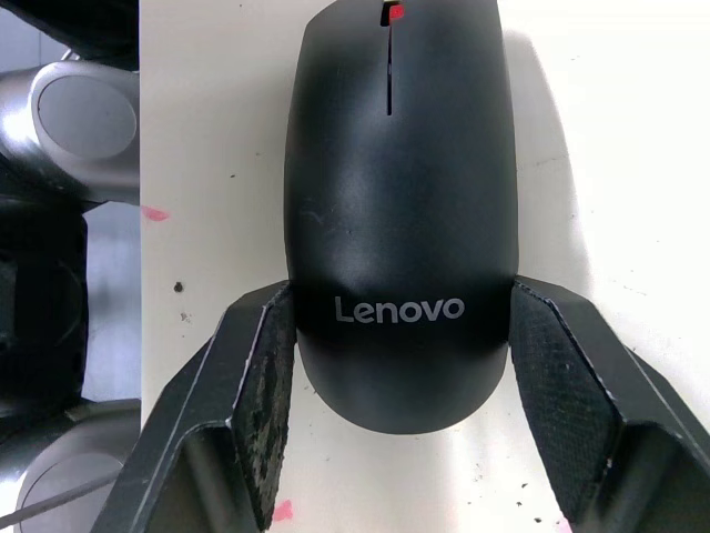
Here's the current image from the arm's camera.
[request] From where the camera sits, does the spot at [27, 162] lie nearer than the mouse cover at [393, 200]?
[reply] No.
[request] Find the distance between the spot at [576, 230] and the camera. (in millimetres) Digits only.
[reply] 118
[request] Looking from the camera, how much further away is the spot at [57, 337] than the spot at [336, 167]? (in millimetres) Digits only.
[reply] 179
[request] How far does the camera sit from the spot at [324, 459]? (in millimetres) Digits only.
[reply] 126
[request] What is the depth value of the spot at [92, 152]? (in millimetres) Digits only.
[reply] 279
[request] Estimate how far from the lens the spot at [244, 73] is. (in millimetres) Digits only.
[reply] 140
